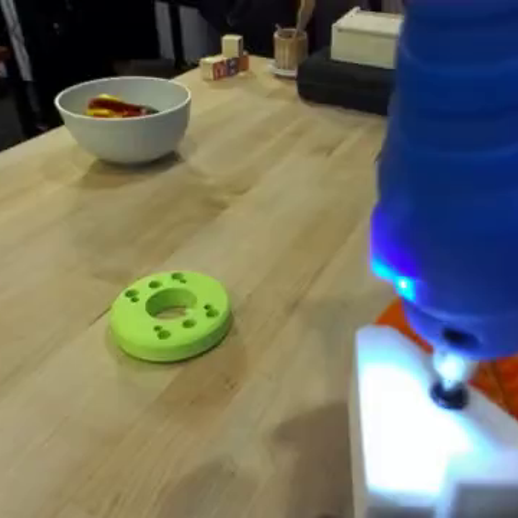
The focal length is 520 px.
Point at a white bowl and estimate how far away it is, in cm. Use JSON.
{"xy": [128, 141], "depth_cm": 58.1}
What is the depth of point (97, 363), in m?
0.375
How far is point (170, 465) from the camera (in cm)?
31.3
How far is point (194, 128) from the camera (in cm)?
73.4
